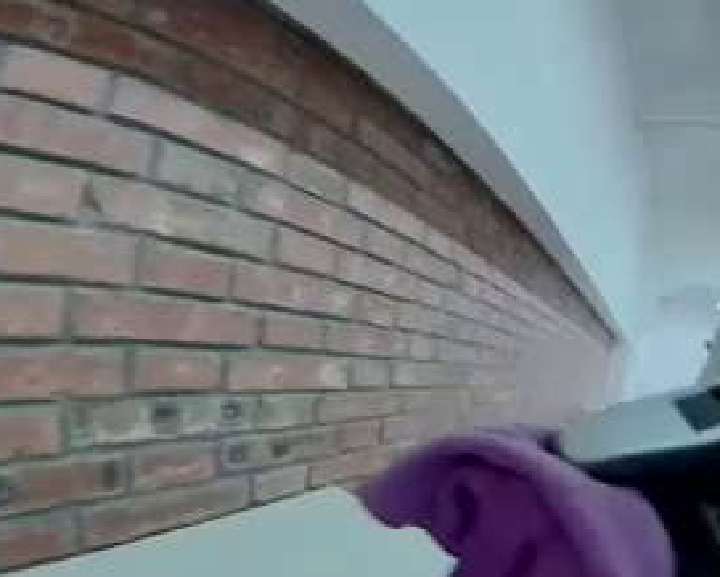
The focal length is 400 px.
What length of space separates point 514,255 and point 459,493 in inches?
48.47

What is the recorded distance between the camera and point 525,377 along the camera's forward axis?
4.802 ft

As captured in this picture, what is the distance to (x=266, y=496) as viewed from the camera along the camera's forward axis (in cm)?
54.3

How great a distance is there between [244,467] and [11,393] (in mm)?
314

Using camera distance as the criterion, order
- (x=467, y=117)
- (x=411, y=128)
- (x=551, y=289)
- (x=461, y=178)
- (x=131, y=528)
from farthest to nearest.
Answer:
(x=551, y=289) → (x=461, y=178) → (x=411, y=128) → (x=467, y=117) → (x=131, y=528)

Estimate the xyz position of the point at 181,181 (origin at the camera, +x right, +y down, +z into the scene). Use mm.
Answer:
(-207, -133, 473)

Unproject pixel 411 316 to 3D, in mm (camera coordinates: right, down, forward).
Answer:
(106, 55, 834)

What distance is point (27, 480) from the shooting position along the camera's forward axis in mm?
315

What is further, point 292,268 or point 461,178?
point 461,178

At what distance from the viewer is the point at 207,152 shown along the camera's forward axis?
1.636 feet

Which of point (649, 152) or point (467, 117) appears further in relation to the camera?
point (649, 152)

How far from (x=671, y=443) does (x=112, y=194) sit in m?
0.51

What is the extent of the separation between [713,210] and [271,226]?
377.1cm

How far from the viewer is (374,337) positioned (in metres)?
0.74

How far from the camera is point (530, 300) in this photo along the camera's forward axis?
142.5 cm

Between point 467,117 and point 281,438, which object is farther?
point 467,117

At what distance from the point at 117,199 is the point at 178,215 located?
0.07 m

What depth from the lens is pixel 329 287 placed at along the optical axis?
0.66 m

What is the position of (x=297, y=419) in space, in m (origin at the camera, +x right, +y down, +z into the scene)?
(-0.100, 0.201, 0.602)

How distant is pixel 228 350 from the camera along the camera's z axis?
0.52 metres

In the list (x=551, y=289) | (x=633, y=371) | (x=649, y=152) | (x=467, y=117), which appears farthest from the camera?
(x=633, y=371)

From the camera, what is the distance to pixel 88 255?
0.39 meters

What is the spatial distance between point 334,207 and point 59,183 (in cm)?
39.0
